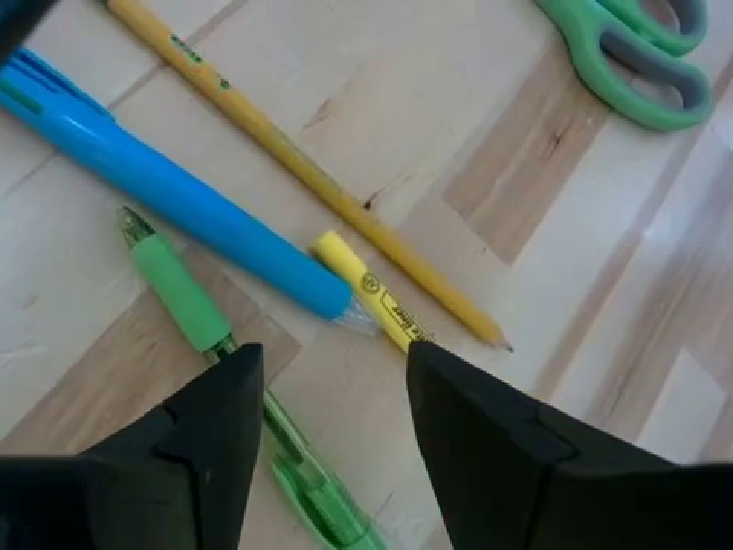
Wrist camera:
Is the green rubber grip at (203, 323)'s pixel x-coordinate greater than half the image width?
no
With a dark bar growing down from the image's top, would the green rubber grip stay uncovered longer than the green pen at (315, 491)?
no
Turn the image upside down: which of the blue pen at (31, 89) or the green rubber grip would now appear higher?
the green rubber grip
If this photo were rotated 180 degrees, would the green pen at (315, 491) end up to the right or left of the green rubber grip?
left
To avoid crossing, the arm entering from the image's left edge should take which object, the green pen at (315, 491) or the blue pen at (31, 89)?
the blue pen
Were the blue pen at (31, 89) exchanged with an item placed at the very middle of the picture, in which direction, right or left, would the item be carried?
left
